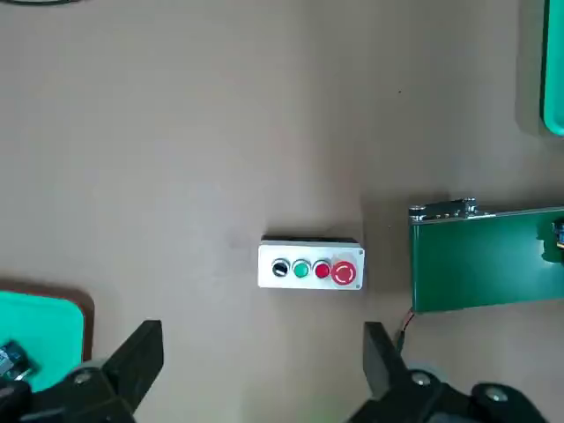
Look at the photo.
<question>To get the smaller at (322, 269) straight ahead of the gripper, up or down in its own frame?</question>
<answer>Down</answer>
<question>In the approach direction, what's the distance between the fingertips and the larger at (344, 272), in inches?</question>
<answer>14.6in</answer>
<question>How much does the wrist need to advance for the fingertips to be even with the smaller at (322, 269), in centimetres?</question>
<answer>37.8cm</answer>
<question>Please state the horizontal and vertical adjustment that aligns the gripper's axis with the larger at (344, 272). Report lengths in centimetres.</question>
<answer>Right by 9.6cm; down by 8.4cm</answer>
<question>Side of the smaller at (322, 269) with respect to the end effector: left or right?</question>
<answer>Right</answer>
